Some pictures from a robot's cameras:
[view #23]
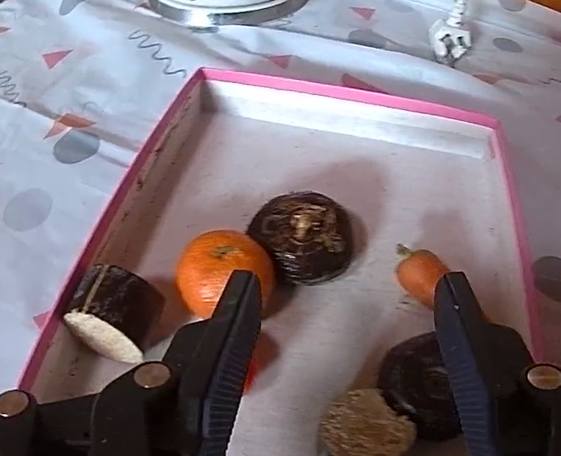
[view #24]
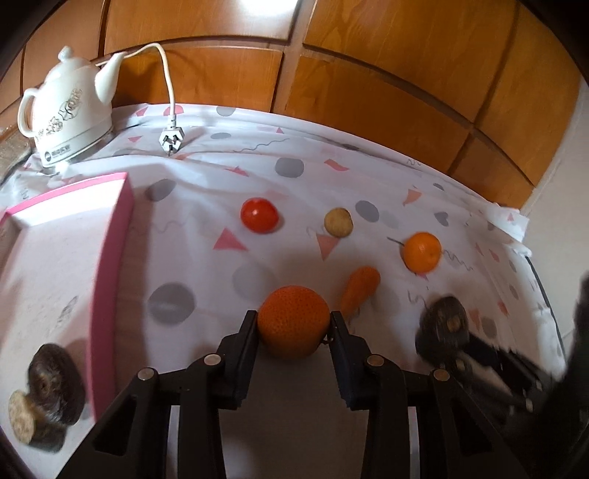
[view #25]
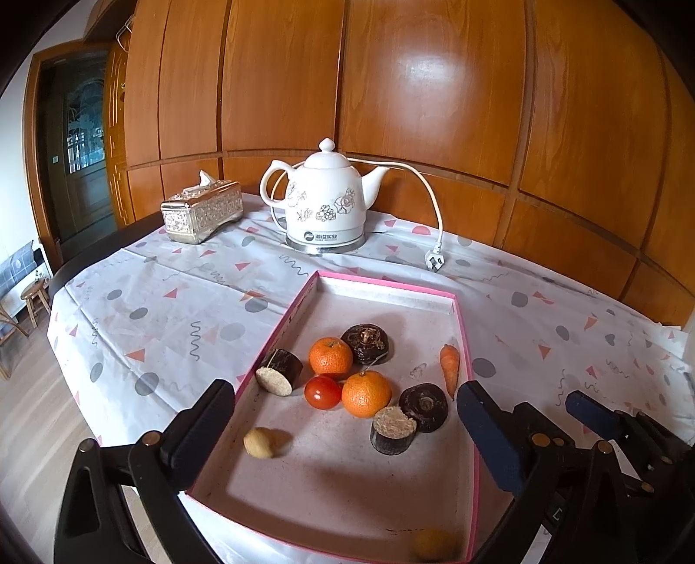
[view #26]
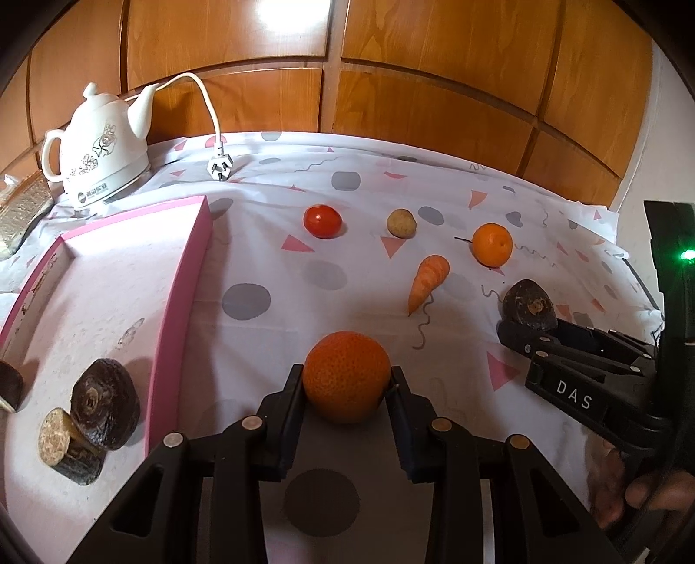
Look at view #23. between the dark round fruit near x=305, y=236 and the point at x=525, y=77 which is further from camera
The point at x=525, y=77 is the farther one.
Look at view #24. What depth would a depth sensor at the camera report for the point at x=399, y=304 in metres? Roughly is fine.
0.17 m, roughly.
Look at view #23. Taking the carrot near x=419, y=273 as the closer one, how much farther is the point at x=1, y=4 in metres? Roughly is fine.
Around 0.20 m, I think.
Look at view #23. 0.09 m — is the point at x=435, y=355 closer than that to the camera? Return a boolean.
false
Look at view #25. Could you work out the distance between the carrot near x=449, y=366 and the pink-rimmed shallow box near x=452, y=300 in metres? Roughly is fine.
My estimate is 0.11 m.
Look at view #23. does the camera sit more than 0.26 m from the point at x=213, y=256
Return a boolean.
false
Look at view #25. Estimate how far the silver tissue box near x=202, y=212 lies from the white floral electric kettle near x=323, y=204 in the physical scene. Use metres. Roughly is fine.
I get 0.27 m.
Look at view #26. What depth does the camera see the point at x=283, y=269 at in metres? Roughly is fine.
The depth is 0.18 m.
